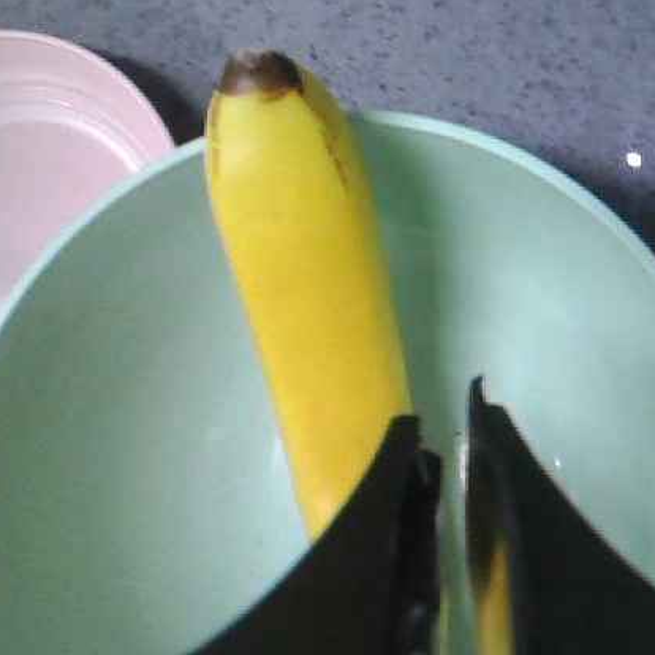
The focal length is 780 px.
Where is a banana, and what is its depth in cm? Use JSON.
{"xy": [290, 195], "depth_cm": 17.3}
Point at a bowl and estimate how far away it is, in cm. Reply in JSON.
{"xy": [117, 513], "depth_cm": 23.8}
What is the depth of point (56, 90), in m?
0.314
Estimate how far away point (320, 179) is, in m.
0.174
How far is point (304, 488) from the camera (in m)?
0.090
